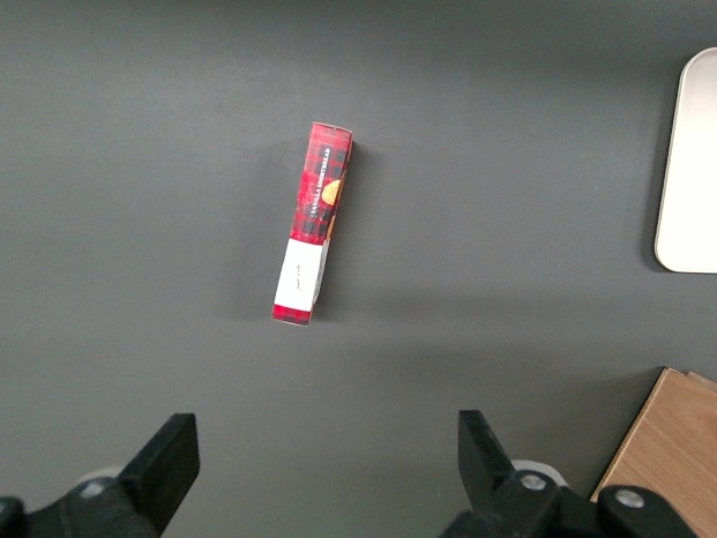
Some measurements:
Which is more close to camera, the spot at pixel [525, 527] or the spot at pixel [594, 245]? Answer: spot at pixel [525, 527]
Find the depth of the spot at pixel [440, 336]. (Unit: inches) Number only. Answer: 22.9
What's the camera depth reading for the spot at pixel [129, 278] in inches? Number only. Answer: 22.0
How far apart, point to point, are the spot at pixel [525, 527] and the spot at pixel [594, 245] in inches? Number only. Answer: 22.0
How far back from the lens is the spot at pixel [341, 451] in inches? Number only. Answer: 24.0
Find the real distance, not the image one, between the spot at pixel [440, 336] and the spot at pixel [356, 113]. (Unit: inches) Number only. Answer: 11.7
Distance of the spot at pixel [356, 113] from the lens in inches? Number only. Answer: 20.9
